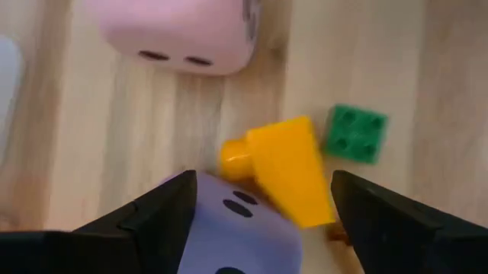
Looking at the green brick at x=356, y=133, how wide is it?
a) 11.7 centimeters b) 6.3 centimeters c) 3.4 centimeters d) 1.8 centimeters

c) 3.4 centimeters

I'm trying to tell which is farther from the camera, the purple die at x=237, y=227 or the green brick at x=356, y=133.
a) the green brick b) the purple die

a) the green brick

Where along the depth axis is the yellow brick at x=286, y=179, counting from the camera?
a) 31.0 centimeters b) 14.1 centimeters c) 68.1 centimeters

b) 14.1 centimeters

